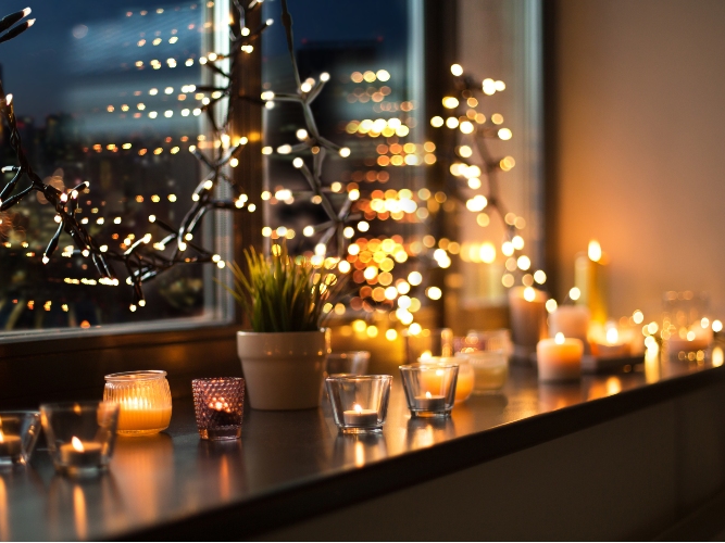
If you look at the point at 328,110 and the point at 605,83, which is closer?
the point at 328,110

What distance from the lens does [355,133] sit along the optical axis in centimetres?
230

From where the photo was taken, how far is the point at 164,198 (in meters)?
1.68

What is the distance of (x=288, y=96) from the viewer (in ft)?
5.77

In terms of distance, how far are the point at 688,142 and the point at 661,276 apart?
40 cm

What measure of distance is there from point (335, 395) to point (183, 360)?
484mm

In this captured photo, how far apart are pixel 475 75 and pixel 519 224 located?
0.48m

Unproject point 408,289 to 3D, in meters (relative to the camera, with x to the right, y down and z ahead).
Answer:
(0.11, 0.04, 2.17)

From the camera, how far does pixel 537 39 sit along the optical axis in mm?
2879

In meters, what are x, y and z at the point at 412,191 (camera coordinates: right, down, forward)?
(0.13, -0.21, 2.37)

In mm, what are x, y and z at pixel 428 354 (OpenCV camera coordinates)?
(138, 173, 1898)

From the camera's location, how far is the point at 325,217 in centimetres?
221

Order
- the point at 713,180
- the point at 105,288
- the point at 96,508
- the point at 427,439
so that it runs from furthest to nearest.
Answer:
the point at 713,180
the point at 105,288
the point at 427,439
the point at 96,508

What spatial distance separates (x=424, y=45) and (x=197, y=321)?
103 centimetres

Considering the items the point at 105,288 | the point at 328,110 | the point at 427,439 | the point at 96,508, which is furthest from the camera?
the point at 328,110

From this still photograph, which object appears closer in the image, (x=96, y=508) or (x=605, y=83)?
(x=96, y=508)

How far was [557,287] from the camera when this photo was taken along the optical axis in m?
2.90

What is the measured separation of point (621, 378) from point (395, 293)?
57 cm

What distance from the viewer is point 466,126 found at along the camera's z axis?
2.37 metres

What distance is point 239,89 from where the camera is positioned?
1.76 meters

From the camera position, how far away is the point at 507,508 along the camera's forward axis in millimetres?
1316

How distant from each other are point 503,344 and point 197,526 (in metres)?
1.37

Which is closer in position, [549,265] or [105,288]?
[105,288]
